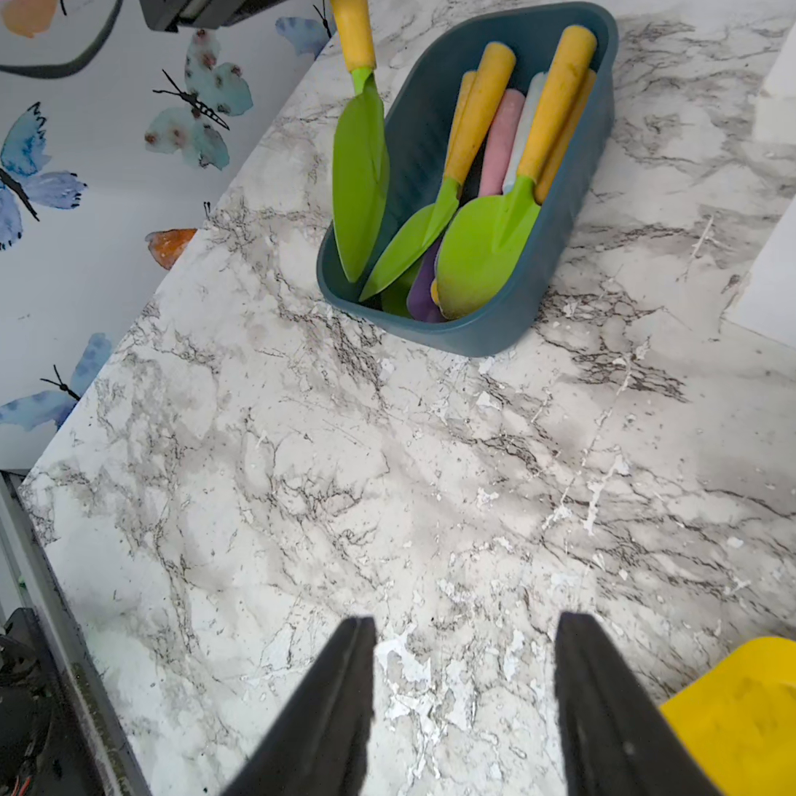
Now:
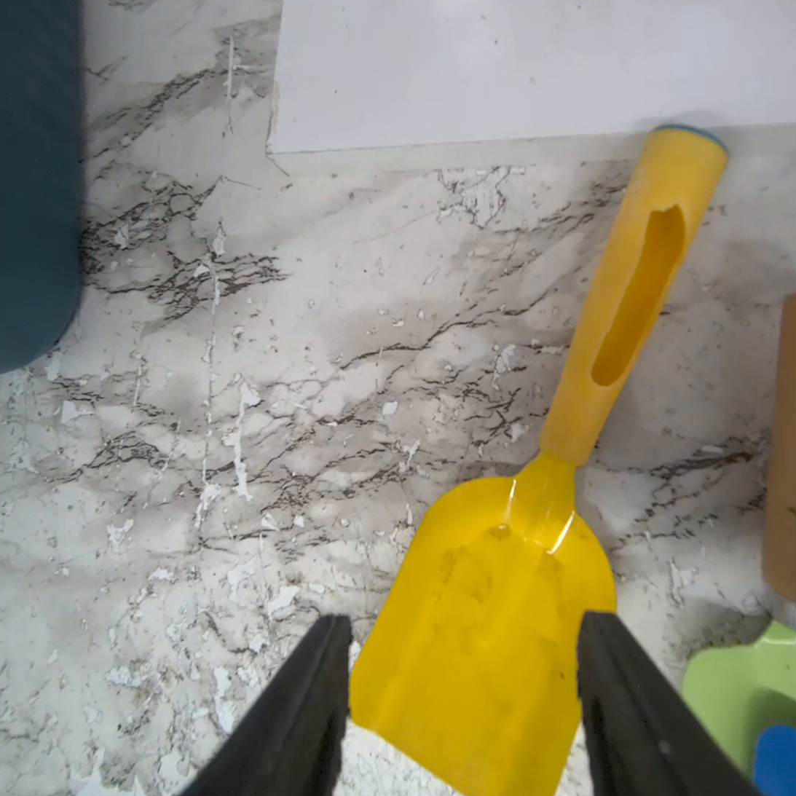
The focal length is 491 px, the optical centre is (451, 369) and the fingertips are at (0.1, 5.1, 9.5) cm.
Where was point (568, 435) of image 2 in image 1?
out of view
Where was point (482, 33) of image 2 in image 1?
out of view
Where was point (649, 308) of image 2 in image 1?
out of view
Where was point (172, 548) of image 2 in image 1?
[519, 531]
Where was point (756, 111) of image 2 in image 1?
out of view
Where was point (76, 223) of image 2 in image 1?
[546, 285]
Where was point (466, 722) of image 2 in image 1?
out of view
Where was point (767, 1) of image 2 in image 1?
out of view
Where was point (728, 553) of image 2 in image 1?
out of view
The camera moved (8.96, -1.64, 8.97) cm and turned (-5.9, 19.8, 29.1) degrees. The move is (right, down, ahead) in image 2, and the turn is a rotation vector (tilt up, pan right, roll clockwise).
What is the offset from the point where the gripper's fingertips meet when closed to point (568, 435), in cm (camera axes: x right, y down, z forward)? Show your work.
Same point in image 1: out of view, so can't triangulate
Estimated depth ≈ 15.8 cm
Right of the camera = (x - centre x) × depth / focal length = (568 - 451) × 15.8 / 491 = 3.8 cm
Down from the camera = (y - centre y) × depth / focal length = (435 - 369) × 15.8 / 491 = 2.1 cm
Offset = (right, down, depth) - fingertips = (3.8, 2.1, 15.8) - (0.1, 5.1, 9.5) = (3.7, -3.0, 6.3) cm
Would closing now pinch that exact spot? no
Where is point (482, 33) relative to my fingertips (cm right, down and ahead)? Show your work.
Same point in image 1: out of view, so can't triangulate
Estimated depth ≈ 18.3 cm
Right of the camera ≈ 1.2 cm
Down from the camera ≈ -11.7 cm
Offset = (right, down, depth) - fingertips = (1.2, -11.7, 18.3) - (0.1, 5.1, 9.5) = (1.1, -16.8, 8.8) cm
Would closing now pinch that exact spot? no
